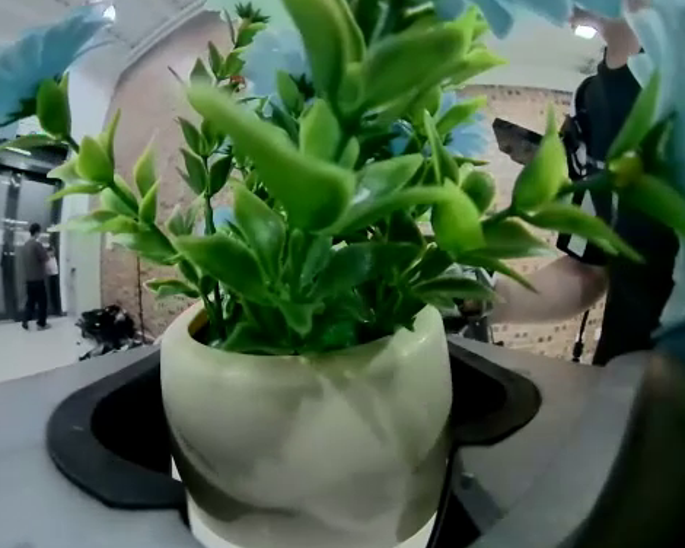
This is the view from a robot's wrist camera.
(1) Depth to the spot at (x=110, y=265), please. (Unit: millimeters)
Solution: 2300 mm
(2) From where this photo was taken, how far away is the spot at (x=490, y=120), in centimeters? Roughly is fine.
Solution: 136 cm
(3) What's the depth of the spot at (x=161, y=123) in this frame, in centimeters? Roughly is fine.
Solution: 192 cm
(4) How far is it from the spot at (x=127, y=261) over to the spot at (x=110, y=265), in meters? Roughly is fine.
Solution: 0.61 m
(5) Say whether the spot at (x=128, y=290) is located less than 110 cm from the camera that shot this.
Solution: no
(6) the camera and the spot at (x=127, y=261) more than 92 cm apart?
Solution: yes
